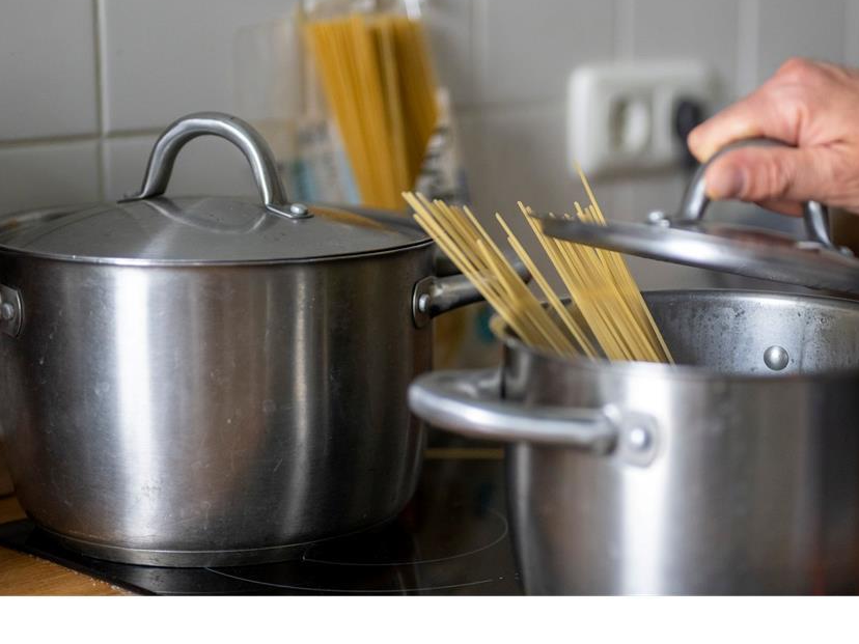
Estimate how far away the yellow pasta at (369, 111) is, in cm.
93.2
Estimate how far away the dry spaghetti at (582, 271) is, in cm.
61.5
